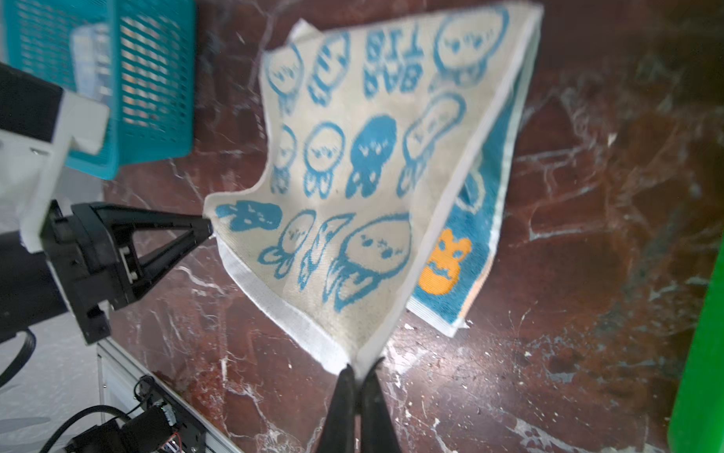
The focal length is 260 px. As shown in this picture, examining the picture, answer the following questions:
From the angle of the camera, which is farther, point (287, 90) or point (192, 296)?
point (192, 296)

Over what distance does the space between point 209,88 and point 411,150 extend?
302 mm

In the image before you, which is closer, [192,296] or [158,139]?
[158,139]

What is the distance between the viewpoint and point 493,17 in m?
0.201

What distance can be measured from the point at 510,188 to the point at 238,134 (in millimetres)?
314

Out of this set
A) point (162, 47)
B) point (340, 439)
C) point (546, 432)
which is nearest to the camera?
point (340, 439)

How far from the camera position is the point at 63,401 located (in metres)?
0.587

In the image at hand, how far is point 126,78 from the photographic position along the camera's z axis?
0.279 meters

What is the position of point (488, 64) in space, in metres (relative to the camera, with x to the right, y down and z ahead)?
(0.092, -0.111, 0.198)

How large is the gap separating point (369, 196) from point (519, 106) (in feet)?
0.429

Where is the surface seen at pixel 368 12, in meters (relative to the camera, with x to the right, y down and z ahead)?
(0.006, -0.183, 0.245)

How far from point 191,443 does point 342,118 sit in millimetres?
571

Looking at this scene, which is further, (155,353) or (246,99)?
(155,353)

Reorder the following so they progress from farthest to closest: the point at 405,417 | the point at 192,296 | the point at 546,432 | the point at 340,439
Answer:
1. the point at 192,296
2. the point at 405,417
3. the point at 546,432
4. the point at 340,439

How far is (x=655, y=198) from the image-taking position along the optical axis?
17.6cm

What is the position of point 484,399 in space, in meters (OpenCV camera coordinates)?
(0.108, 0.143, 0.236)

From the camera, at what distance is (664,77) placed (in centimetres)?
16.9

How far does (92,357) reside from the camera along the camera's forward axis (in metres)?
0.620

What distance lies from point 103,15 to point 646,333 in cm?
79.4

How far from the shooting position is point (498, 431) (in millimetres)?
233

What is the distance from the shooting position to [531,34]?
0.625ft

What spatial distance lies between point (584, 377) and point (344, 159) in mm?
254

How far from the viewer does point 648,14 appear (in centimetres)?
17.0
